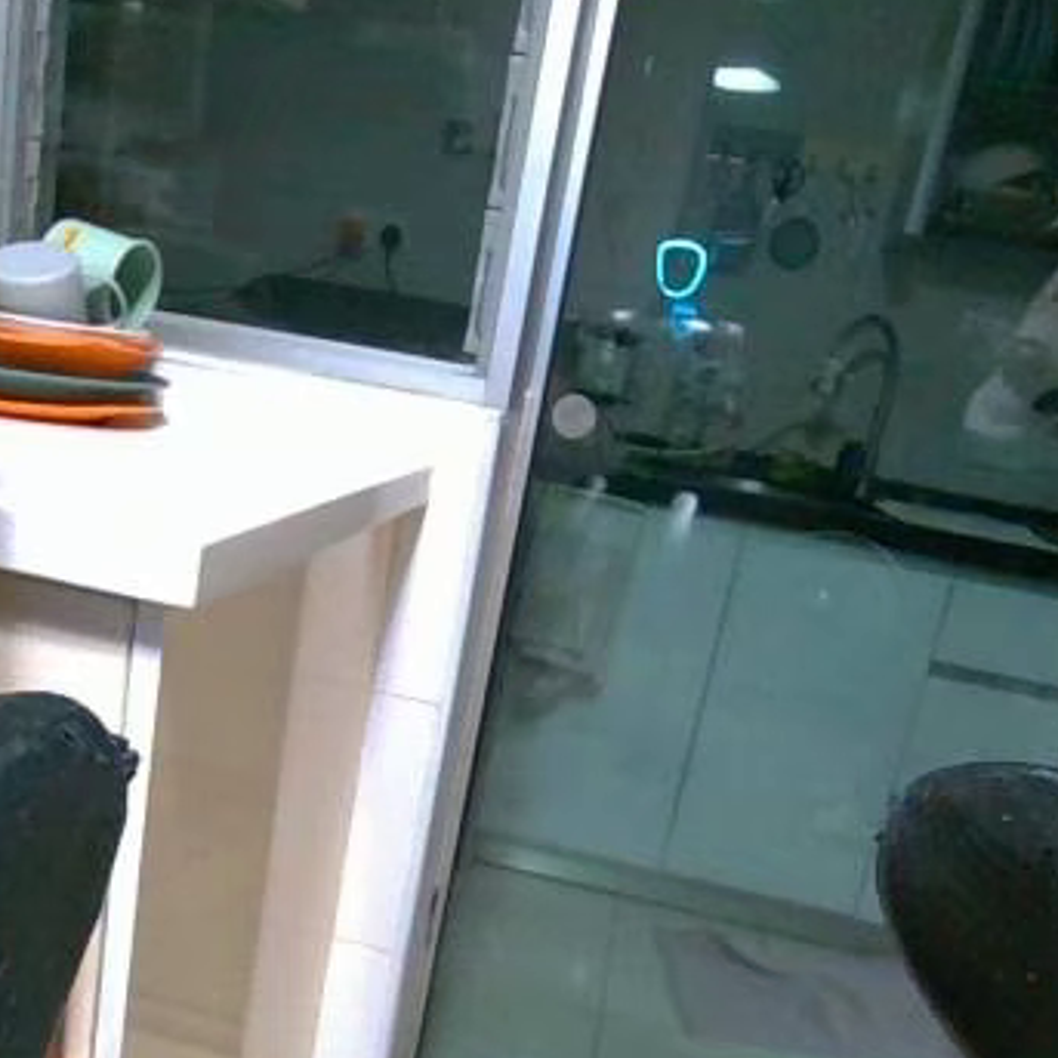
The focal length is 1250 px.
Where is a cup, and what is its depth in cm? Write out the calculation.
Position in the image: (118, 263)
Opposite edges: (88, 311), (113, 231)
Span in pixels = sqrt((113 - 88)^2 + (311 - 231)^2) = 84 px
Real span ≈ 6.8 cm
Distance = focal length * real span / span in pixels = 1250 * 6.8 / 84 = 101.2 cm
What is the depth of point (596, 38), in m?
1.046
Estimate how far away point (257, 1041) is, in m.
1.030
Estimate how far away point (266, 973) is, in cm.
100.6
